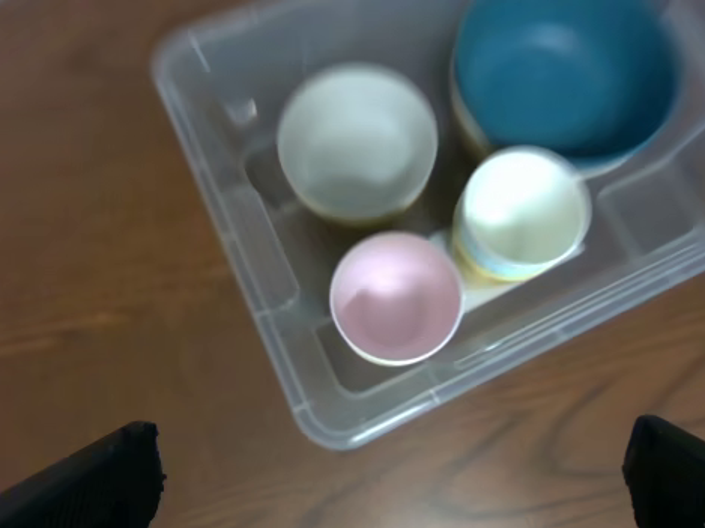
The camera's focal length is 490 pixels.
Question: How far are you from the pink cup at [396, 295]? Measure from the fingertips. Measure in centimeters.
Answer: 20.6 cm

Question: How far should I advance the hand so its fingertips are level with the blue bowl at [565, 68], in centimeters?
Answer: 39.1 cm

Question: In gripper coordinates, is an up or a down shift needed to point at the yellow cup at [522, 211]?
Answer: down

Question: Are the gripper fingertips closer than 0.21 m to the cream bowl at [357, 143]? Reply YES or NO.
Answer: NO

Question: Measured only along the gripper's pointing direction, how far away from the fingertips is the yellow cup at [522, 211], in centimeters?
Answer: 25.7 cm

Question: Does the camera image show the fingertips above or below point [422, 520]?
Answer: above

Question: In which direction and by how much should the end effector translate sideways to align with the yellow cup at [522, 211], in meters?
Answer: 0.098 m right

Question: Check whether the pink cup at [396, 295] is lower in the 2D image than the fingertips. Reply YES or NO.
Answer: NO

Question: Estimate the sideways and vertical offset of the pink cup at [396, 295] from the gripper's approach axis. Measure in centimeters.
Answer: 0.8 cm right; 7.3 cm down

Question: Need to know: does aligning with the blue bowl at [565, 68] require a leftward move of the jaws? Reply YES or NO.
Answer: NO

